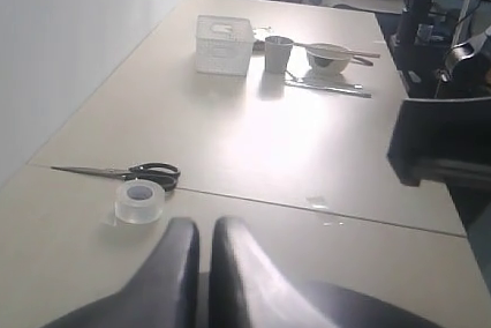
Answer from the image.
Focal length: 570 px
Q1. If the image were spun half a turn in its own plane, would the cup lie to the right or left of the tape roll?
A1. left

Q2. Which vertical edge of the picture, right or left, is furthest from the bowl at (329, 56)?
A2. left

Q3. Dragging the tape roll to the left in the image: toward the centre or away from the centre?
A3. away from the centre

Q4. If the arm drove the camera straight at either of the tape roll or the cup at the same speed, which would leave less time to stop before impact?
A4. the tape roll

